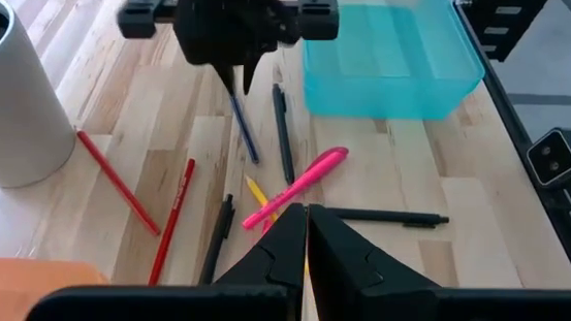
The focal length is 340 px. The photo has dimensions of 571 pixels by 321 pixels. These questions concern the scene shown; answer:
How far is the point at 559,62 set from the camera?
1804 mm

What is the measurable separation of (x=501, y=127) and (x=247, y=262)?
0.41 meters

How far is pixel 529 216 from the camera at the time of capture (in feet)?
1.06

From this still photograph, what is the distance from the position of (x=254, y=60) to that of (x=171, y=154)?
0.457 ft

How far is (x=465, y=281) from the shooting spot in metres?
0.29

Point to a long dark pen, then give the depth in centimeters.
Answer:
(283, 133), 36.9 centimeters

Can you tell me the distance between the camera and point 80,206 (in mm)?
317

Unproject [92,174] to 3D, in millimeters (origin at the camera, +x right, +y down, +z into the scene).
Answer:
(-198, 15, 337)

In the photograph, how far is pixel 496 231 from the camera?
315 mm

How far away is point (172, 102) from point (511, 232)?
382 millimetres

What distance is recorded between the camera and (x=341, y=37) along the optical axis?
477 millimetres

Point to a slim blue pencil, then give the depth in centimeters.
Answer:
(245, 132), 37.1 centimeters

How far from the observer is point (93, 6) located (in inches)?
19.94

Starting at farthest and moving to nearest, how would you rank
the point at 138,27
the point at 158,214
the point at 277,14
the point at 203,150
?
the point at 203,150
the point at 158,214
the point at 138,27
the point at 277,14

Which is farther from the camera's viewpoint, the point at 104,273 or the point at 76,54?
the point at 76,54

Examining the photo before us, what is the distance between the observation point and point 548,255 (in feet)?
0.99

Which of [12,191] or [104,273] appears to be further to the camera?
[12,191]

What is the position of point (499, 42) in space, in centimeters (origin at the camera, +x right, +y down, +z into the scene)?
(44.1, -24.3, 69.3)

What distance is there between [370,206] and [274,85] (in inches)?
7.44
